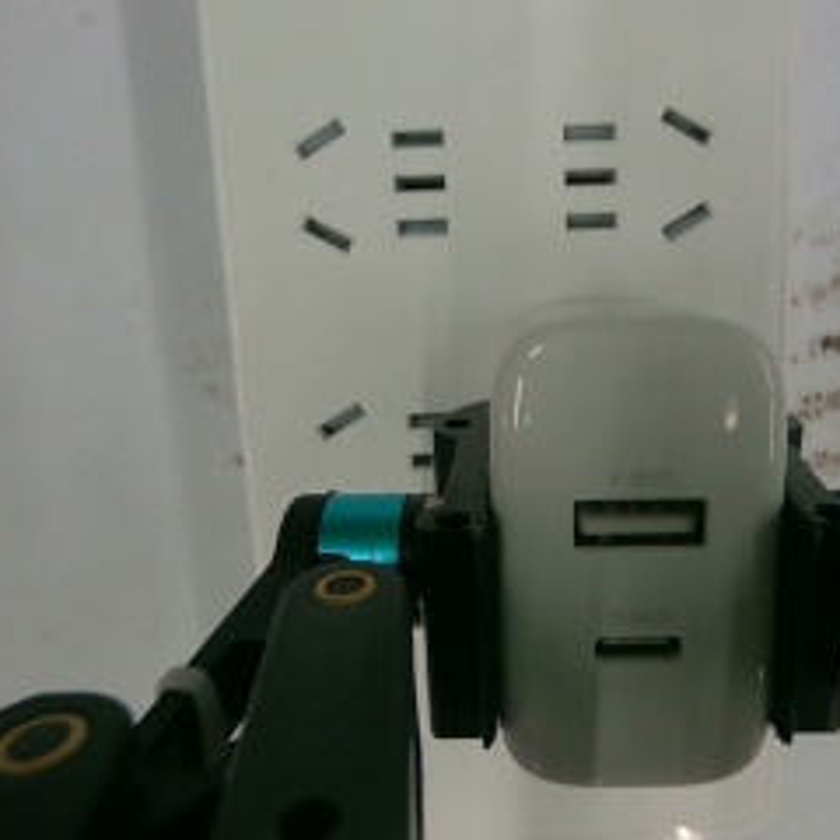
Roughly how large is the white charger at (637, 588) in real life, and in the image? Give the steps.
Actual size ≈ 5.4 cm
Edges: (637, 309), (637, 782)
Size in the image = 782 − 309 = 473 px
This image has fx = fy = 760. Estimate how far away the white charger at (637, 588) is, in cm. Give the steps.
Distance = focal length × actual size / size in the image = 760 × 5.4 / 473 = 8.7 cm
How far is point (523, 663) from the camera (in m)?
0.09
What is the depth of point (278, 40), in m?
0.11
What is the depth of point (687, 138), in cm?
11.3
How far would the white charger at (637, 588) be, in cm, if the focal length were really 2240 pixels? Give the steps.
Distance = focal length × actual size / size in the image = 2240 × 5.4 / 473 = 25.6 cm
